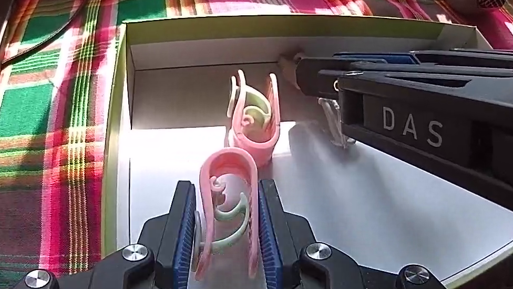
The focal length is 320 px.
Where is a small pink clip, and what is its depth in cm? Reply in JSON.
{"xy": [254, 130], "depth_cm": 14.4}
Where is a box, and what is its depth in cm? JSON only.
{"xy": [394, 216], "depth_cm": 13.4}
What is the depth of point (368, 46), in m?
0.185
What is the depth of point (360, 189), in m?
0.142
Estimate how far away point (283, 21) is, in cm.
16.6
